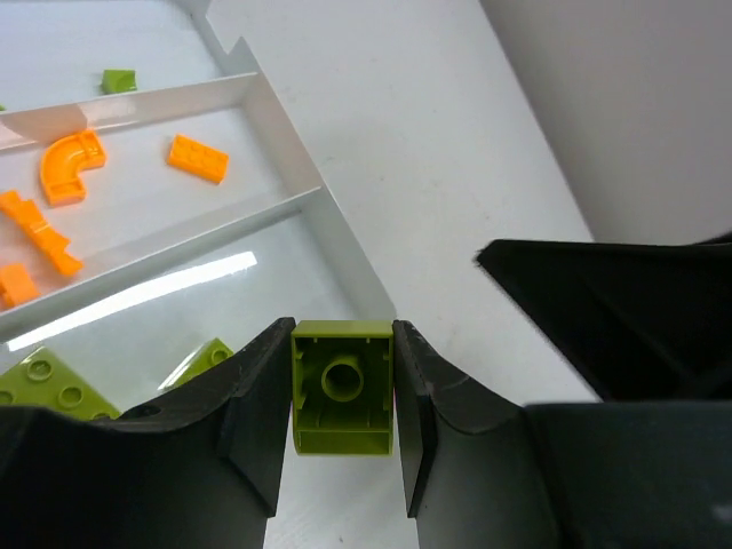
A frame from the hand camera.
the lime green lego brick near (343, 387) camera distance: 5.4 inches
the spot at (293, 302) depth value: 11.0 inches
sensor-to-white tray near (278, 128) distance: 11.1 inches
camera proximity the spot at (120, 106) vs the spot at (625, 159): the spot at (120, 106)
